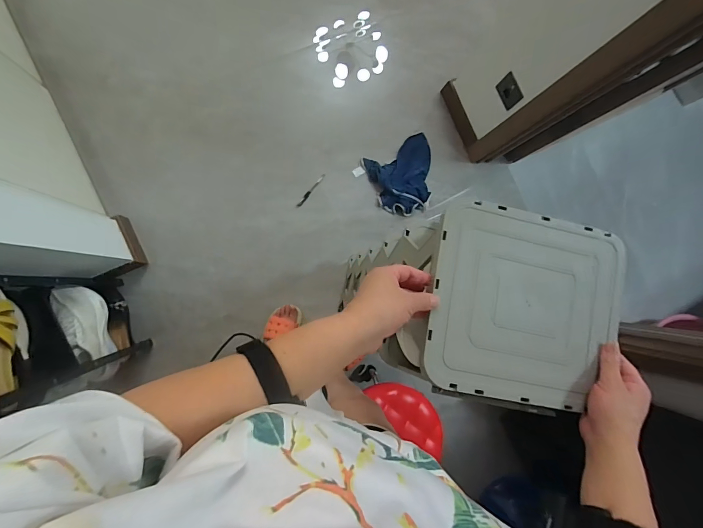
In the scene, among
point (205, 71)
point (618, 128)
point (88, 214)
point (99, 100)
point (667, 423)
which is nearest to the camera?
point (667, 423)

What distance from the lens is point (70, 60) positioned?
1147 mm

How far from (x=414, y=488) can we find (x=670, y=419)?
896 mm

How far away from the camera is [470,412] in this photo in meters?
1.367

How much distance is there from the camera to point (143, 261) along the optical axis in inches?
46.43

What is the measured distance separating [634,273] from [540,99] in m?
0.914

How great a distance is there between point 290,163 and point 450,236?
934 mm

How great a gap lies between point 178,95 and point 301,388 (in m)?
1.242

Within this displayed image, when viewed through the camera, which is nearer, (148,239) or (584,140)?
(148,239)

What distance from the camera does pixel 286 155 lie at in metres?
1.258

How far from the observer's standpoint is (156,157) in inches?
46.19

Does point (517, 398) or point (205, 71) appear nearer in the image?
point (517, 398)

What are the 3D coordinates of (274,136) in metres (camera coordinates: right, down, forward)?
(-0.265, -0.439, 1.251)

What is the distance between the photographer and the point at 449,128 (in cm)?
140.2

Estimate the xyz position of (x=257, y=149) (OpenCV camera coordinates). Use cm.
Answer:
(-32.2, -39.2, 124.0)

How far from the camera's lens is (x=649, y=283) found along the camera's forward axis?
4.816 feet

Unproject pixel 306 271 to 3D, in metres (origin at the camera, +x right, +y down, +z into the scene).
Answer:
(-0.159, 0.028, 1.292)

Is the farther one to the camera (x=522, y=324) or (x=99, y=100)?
(x=99, y=100)

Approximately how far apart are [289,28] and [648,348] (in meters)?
1.883

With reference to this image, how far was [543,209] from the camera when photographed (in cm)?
150.4

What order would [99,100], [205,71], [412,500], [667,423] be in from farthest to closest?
[205,71]
[99,100]
[667,423]
[412,500]

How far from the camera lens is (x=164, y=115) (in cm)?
119.0

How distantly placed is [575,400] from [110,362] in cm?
104.3
